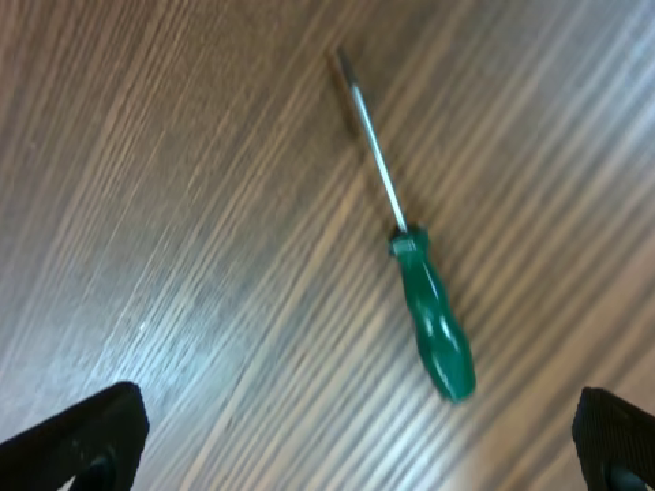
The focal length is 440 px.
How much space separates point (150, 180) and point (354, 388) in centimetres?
11.6

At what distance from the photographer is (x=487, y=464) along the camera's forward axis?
0.20 metres

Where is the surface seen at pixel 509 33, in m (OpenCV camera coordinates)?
(0.060, -0.070, 0.141)

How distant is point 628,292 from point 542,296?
0.112ft

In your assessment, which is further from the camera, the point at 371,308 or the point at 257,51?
the point at 371,308

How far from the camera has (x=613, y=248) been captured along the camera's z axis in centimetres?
16.1

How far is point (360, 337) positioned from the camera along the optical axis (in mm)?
181

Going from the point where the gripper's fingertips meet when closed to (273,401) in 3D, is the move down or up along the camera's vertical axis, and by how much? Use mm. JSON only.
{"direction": "down", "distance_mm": 33}

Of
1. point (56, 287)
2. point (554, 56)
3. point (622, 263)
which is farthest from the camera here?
point (56, 287)

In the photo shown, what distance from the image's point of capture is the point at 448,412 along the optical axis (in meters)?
0.19

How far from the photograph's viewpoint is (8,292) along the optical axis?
18.7 centimetres

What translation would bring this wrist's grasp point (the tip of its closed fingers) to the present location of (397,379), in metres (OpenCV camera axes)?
(0.023, 0.022, 0.091)

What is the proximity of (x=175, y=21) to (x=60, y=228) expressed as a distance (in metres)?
0.09

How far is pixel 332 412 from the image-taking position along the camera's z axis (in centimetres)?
19.4

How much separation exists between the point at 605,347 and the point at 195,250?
170 mm

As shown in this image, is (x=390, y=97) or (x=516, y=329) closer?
(x=390, y=97)

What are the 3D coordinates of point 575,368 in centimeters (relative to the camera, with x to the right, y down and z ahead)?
(10.4, 5.2, 17.8)

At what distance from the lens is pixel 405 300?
0.571 ft

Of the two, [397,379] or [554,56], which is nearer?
[554,56]

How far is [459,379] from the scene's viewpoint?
16.4 centimetres

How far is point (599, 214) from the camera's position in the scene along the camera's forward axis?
6.19 inches

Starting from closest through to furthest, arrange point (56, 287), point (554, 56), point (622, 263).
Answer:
point (554, 56), point (622, 263), point (56, 287)

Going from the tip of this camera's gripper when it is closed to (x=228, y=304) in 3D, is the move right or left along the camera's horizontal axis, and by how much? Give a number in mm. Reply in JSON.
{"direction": "left", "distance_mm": 46}

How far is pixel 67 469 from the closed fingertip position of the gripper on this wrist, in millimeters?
53

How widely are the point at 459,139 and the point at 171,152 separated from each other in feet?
0.34

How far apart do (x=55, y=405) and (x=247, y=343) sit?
3.71 inches

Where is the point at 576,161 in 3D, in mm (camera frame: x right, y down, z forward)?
(89, -30, 152)
